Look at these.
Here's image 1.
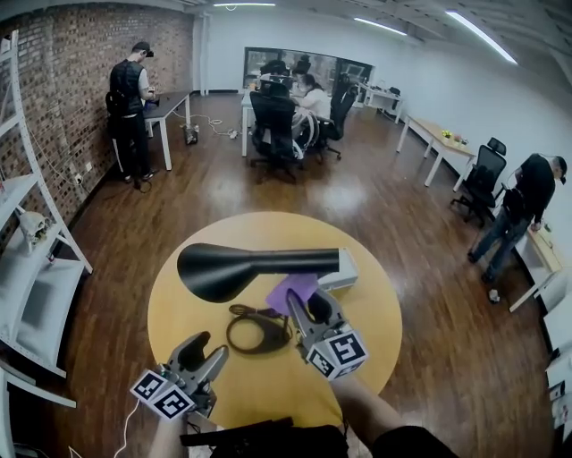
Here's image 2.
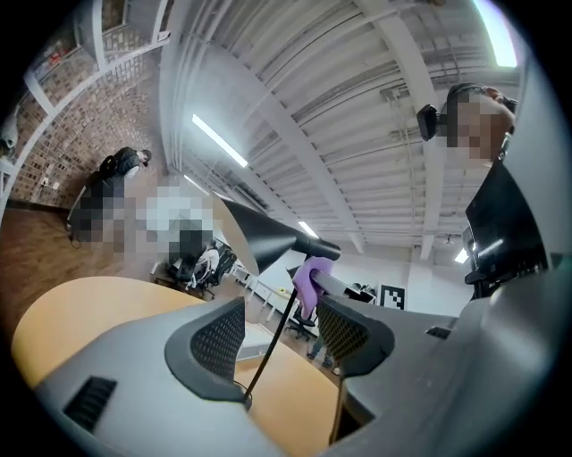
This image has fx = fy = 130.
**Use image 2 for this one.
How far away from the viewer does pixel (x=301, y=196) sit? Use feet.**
roughly 10.3 feet

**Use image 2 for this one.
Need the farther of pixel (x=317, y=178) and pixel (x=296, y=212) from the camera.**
pixel (x=296, y=212)

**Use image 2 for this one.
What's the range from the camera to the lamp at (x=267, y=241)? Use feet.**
roughly 0.6 feet

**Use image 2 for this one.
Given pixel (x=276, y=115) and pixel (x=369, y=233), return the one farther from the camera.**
pixel (x=369, y=233)

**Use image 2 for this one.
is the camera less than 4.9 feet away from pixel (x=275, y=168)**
no

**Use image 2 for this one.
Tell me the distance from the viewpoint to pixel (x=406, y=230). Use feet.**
roughly 7.7 feet

